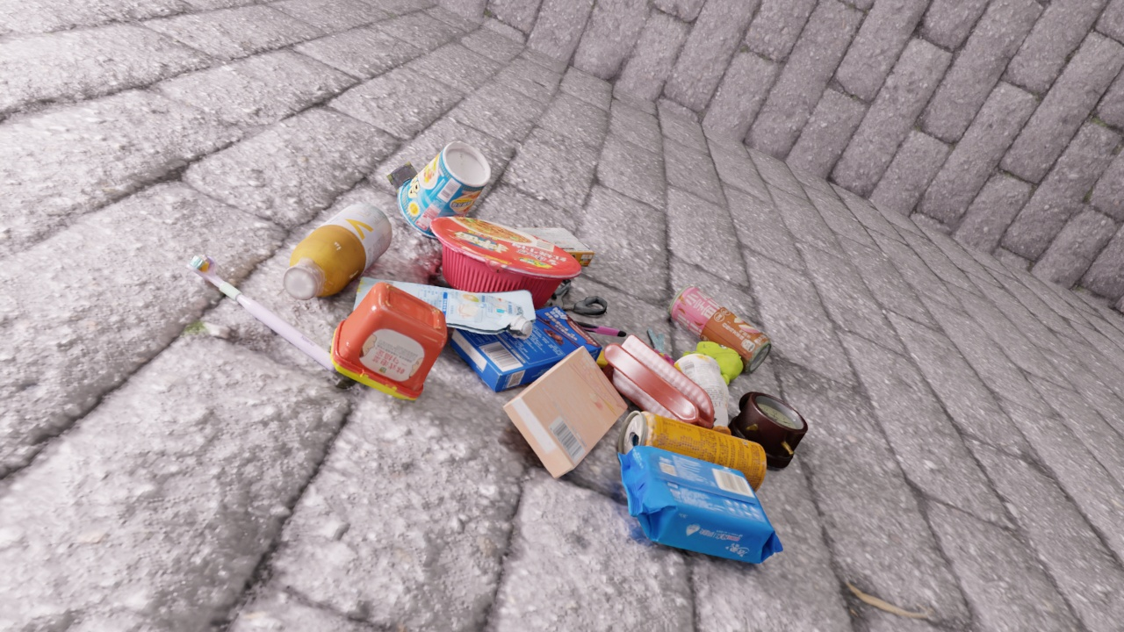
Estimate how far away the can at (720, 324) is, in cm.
115.0
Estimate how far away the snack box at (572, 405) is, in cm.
80.6
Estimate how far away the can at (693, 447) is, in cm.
82.3
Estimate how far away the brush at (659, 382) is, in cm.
89.1
